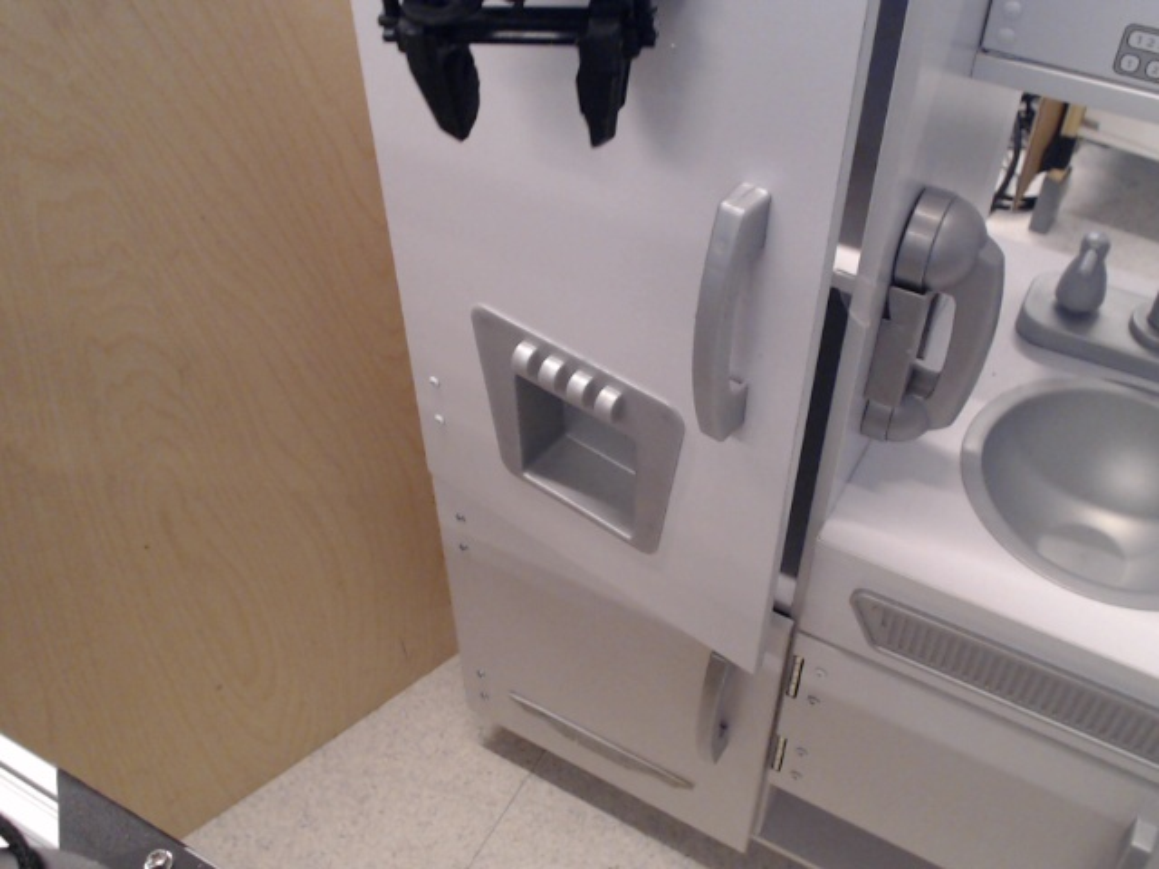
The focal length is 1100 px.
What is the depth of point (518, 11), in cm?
39.0
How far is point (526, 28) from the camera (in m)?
0.388
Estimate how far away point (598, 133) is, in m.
0.410
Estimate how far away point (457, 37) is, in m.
0.397
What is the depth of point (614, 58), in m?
0.380
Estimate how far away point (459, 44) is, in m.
0.412
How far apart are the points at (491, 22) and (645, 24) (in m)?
0.055
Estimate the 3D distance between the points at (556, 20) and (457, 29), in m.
0.037
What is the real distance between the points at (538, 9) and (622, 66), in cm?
3.6
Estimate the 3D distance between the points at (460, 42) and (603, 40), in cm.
5.7
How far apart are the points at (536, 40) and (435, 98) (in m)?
0.046
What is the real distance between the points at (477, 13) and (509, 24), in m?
0.014
